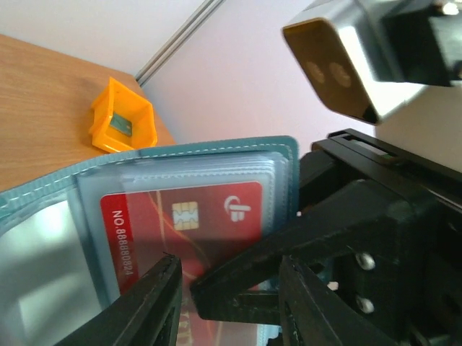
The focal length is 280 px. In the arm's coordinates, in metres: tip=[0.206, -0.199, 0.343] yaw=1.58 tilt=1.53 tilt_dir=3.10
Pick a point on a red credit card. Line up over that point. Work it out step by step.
Red credit card: at (203, 225)
Going straight down, the gripper lands at: (191, 295)
Error right in the image ≈ -0.014 m (measured parallel to the ground, though from here the point appears right of the landing spot)
Error up in the image ≈ 0.012 m
Image right, in the arm's axes = (cos(yaw), sin(yaw)) = (cos(1.58), sin(1.58)) = (-0.009, 1.000)
Image up, in the arm's axes = (-sin(yaw), cos(yaw)) = (-1.000, -0.009)
Move = error right × image right + error up × image up = -0.014 × (-0.009, 1.000) + 0.012 × (-1.000, -0.009) = (-0.012, -0.014) m
Target = tip + move = (0.206, -0.199) + (-0.012, -0.014) = (0.194, -0.213) m
Length of the move = √((-0.012)² + (-0.014)²) = 0.018 m
Already lined up (within 0.02 m)? 0.018 < 0.02, so yes
